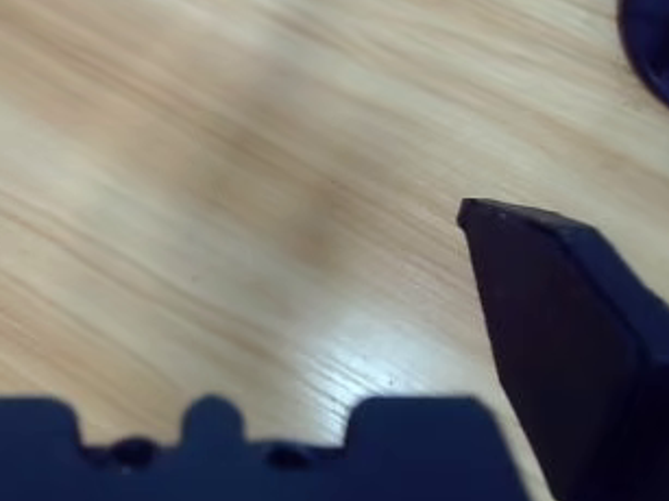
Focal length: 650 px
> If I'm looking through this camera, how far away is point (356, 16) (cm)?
~32 centimetres
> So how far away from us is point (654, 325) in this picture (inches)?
~3 inches
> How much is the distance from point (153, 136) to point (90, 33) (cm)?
~6 centimetres
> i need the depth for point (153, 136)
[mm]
~308 millimetres
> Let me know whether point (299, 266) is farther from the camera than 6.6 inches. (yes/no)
Yes
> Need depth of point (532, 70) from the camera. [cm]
~32 centimetres
